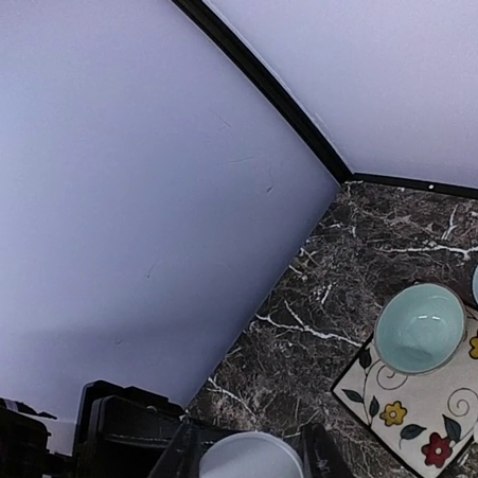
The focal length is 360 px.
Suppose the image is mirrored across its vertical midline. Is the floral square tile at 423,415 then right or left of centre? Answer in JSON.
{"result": "left"}
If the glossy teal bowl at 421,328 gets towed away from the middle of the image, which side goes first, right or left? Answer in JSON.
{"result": "right"}
